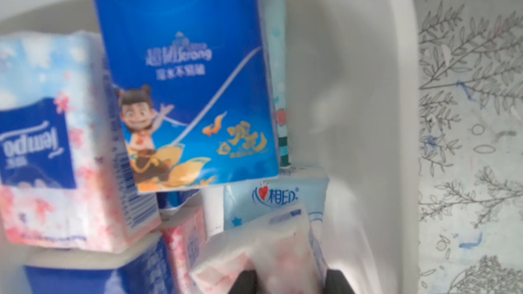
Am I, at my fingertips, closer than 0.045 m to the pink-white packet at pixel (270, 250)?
yep
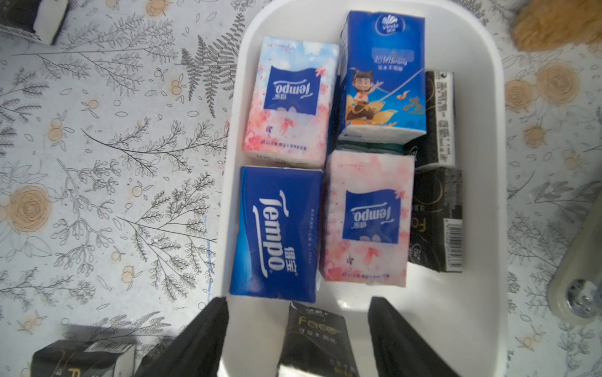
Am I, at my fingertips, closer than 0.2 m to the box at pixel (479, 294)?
yep
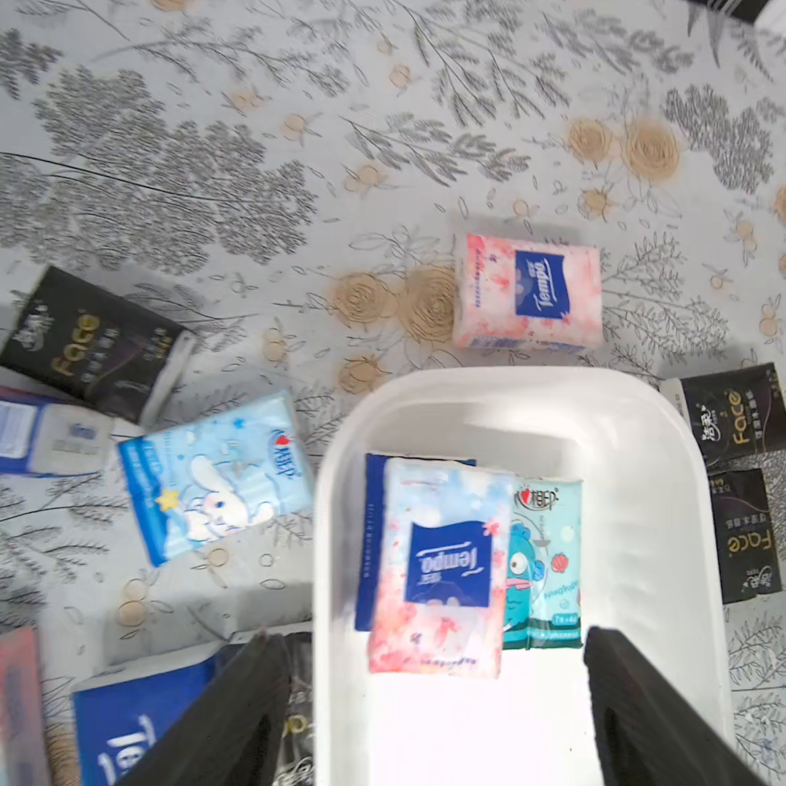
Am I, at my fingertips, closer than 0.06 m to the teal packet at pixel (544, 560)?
nope
